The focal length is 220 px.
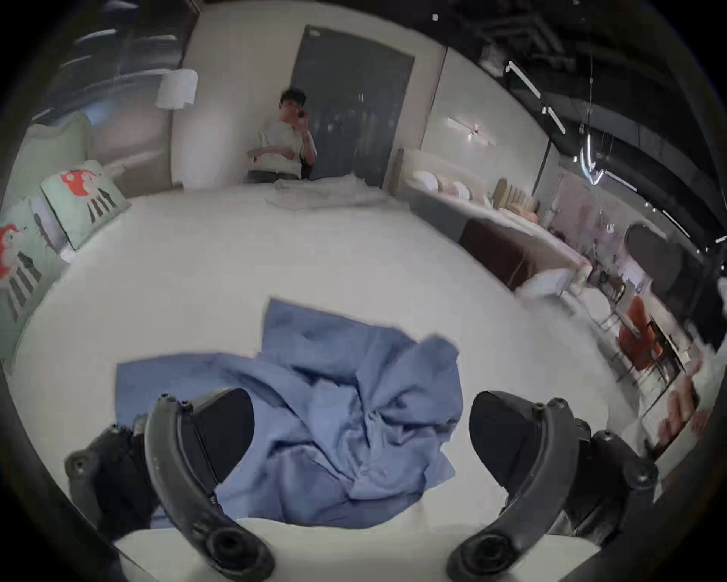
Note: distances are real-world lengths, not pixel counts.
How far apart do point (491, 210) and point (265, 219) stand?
319.6 cm

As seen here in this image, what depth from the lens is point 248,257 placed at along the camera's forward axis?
40.4 centimetres

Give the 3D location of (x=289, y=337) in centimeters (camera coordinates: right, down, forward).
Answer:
(-9.2, 5.8, 25.2)

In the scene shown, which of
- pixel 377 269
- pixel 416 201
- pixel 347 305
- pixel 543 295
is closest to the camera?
pixel 347 305

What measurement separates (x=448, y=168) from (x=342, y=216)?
9.244 ft

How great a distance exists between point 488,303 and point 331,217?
542mm

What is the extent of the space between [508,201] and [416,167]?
2515 mm

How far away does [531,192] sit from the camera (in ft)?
12.509

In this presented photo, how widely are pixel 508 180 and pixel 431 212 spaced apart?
2954mm

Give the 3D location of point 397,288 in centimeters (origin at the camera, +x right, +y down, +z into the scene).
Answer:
(6.6, -0.3, 42.9)

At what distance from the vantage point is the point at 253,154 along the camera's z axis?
123.4 cm

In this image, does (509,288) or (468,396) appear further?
(509,288)

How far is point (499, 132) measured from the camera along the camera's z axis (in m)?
2.643

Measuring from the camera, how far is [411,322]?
0.359 meters

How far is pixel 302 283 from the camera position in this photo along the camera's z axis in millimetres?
378

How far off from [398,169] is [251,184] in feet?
7.202

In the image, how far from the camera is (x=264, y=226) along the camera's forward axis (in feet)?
1.766

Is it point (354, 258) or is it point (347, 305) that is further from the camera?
point (354, 258)

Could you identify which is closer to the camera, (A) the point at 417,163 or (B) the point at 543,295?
(B) the point at 543,295

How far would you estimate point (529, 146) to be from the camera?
2967 mm

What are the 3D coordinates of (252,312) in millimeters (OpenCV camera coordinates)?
(-169, 33, 297)

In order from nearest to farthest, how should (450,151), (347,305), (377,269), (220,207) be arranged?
1. (347,305)
2. (377,269)
3. (220,207)
4. (450,151)

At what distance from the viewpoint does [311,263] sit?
436mm
